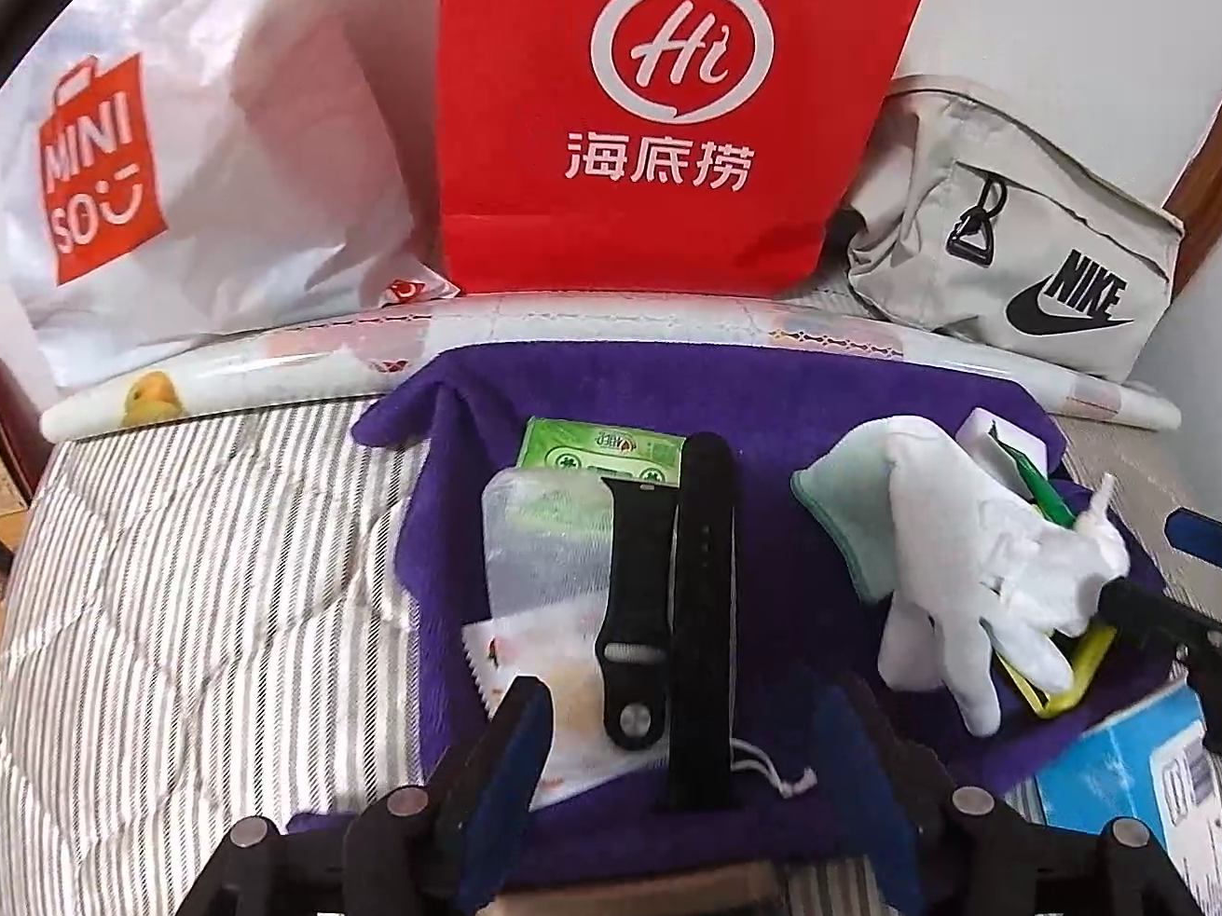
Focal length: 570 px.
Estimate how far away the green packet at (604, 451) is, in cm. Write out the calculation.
Physical size: about 6.2 cm
Opposite edges: (523, 441), (681, 461)
Size in pixels = sqrt((681 - 523)^2 + (461 - 441)^2) = 159 px
Depth = focal length * physical size / size in pixels = 570 * 6.2 / 159 = 22.2 cm
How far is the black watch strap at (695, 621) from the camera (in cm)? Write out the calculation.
Physical size: about 2.3 cm
Opposite edges: (671, 621), (737, 622)
Size in pixels = sqrt((737 - 671)^2 + (622 - 621)^2) = 66 px
Depth = focal length * physical size / size in pixels = 570 * 2.3 / 66 = 19.9 cm
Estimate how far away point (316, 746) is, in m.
0.166
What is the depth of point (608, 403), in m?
0.244
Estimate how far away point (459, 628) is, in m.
0.175
